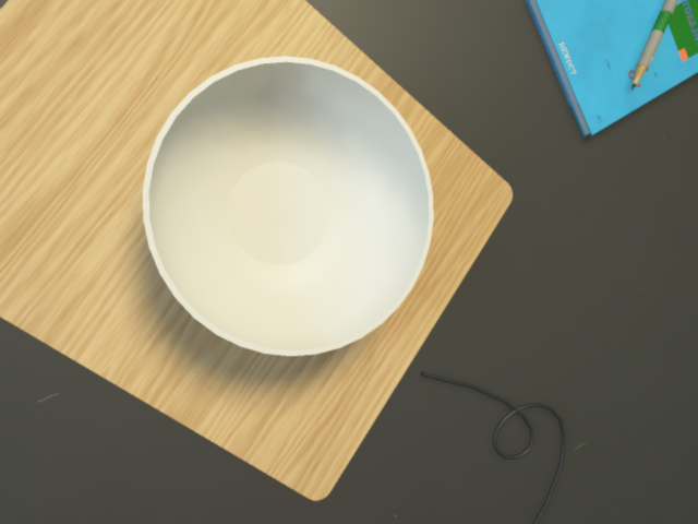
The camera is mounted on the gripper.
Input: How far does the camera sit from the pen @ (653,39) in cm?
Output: 45.7 centimetres
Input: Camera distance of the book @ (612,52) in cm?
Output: 45.4 centimetres
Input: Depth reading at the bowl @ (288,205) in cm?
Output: 37.1 centimetres
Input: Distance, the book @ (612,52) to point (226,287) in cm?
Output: 35.7 centimetres
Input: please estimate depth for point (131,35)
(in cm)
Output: 34.2 centimetres
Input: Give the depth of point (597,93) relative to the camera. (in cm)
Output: 45.0 centimetres
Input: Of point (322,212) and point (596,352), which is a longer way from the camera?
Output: point (596,352)
